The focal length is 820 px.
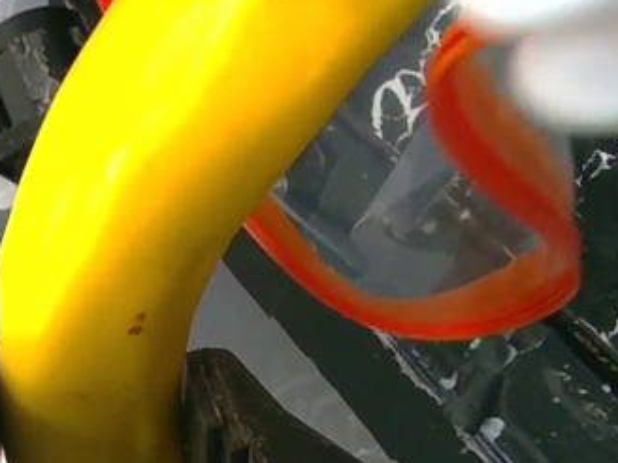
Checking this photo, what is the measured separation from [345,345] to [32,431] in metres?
0.32

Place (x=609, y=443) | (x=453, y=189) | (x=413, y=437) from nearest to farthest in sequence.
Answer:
(x=609, y=443) → (x=453, y=189) → (x=413, y=437)

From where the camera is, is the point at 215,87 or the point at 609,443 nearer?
the point at 215,87

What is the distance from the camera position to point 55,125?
0.11 meters

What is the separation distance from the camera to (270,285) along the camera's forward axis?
1.547 feet

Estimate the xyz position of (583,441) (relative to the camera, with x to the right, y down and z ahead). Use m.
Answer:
(0.105, 0.083, 0.346)

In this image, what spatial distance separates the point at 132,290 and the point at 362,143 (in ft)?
0.99

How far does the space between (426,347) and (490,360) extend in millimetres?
35

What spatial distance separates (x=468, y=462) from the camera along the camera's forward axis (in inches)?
15.24

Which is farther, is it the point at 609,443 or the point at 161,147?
the point at 609,443

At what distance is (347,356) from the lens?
0.43 meters

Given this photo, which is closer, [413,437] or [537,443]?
[537,443]

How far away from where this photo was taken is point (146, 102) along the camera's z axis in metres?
0.10

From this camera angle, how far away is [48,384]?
117 millimetres

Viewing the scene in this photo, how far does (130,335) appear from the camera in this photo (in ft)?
0.38

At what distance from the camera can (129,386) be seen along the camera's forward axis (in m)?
0.12

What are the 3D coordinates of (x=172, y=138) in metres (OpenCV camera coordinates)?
(-0.017, -0.012, 0.102)

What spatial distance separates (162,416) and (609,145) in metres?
0.24

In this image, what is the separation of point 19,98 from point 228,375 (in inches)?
11.33

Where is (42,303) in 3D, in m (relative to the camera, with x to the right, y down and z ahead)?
(-0.038, 0.010, 0.112)

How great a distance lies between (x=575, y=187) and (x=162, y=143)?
0.26m

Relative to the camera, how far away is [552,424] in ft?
1.16

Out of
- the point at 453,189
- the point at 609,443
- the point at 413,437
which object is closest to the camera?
the point at 609,443
